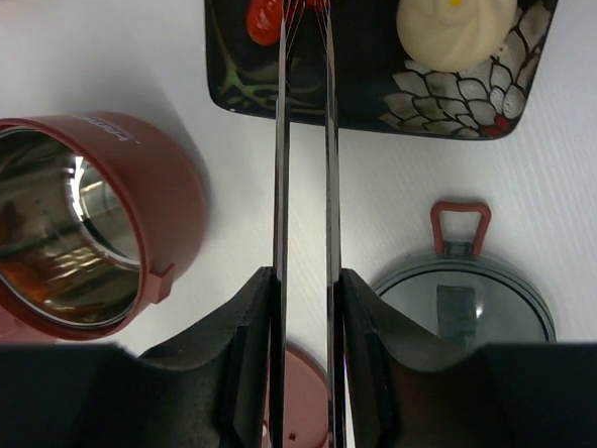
> Tell me which of pixel [465, 23] and pixel [427, 198] is more distant from the lens.
Pixel [427, 198].
> Tell me which of pixel [451, 28] and pixel [347, 56] is more distant from the lens.
Pixel [347, 56].
> Tell me which of pixel [241, 441] and pixel [427, 78] is more distant from the lens.
Pixel [427, 78].
> what is distance of pixel [138, 169] to the camera
Around 235 mm.
